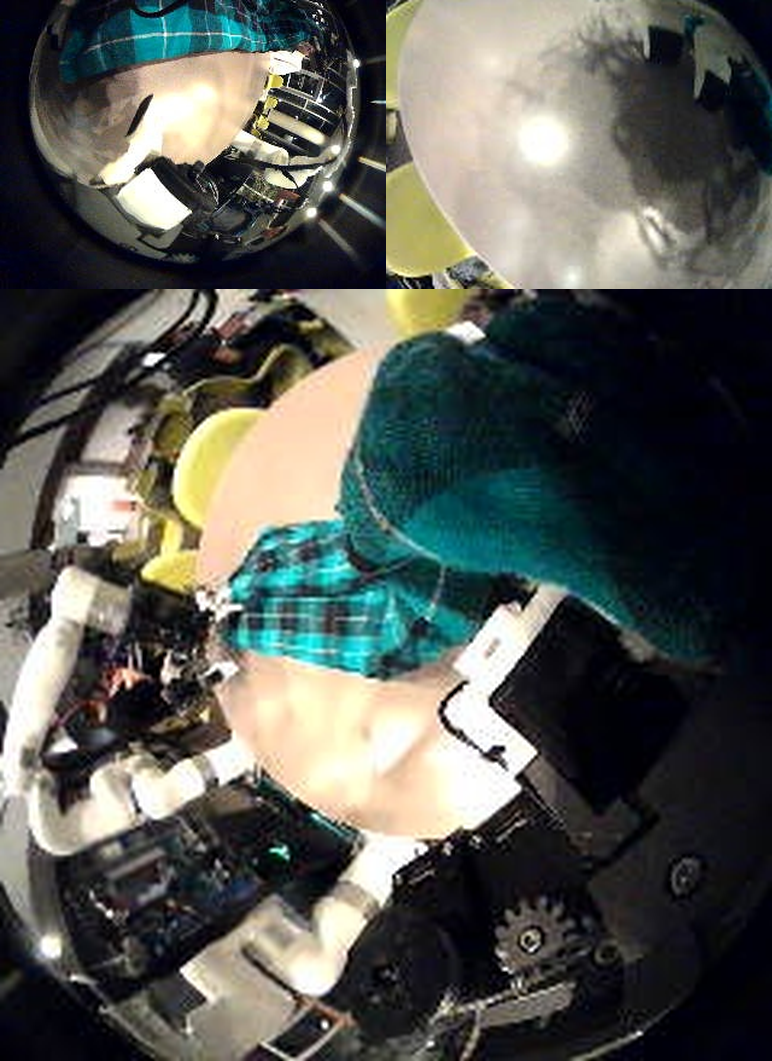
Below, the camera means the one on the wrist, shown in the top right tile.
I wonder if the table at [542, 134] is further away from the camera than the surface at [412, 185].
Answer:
no
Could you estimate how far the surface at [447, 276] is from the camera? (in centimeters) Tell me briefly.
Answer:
The z-distance from the camera to the surface at [447, 276] is 45.9 centimeters.
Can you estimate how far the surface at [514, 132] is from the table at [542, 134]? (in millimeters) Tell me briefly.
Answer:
distance from the table at [542, 134] to the surface at [514, 132] is roughly 14 millimeters
